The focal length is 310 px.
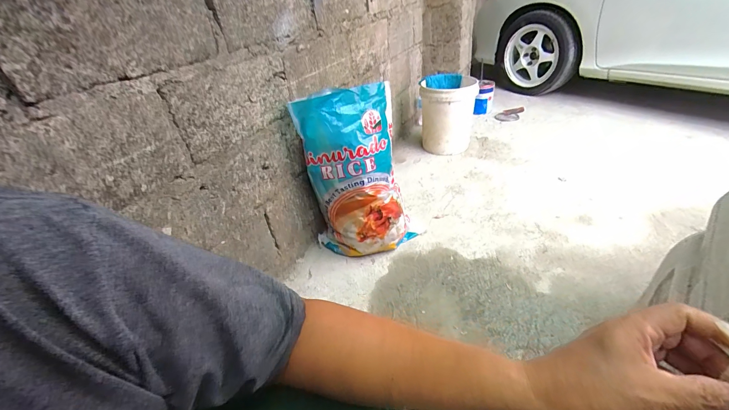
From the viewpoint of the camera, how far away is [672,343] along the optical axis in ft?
0.799

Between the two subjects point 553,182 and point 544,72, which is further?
point 544,72

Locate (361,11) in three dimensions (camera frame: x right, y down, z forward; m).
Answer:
(-0.013, -0.811, 1.306)

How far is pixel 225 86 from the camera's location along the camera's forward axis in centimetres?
79.7

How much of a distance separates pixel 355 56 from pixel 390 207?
0.698 metres

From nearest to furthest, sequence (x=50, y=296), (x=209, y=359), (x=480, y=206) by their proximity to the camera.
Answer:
1. (x=50, y=296)
2. (x=209, y=359)
3. (x=480, y=206)

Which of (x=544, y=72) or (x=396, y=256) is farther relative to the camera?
(x=544, y=72)

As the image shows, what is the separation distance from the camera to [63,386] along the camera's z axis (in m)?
0.154

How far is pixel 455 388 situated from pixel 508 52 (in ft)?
8.977

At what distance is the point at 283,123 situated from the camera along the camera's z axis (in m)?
1.013

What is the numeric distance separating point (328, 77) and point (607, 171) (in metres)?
1.443

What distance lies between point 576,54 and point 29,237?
2.671 metres

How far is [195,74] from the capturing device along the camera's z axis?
72.4 cm

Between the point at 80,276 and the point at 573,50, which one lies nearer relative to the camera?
the point at 80,276

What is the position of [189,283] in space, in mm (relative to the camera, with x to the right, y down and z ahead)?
(-122, 54, 216)

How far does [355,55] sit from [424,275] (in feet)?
3.137

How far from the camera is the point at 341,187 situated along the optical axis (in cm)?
103.6

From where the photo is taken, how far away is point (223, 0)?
2.465 feet

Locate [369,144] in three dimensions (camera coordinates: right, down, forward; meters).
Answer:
(0.015, -0.194, 1.009)

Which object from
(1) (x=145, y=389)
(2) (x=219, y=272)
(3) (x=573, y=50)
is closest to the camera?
(1) (x=145, y=389)

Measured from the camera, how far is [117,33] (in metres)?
0.579

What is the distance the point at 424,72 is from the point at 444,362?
81.50 inches

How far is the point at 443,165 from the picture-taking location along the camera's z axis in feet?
5.734
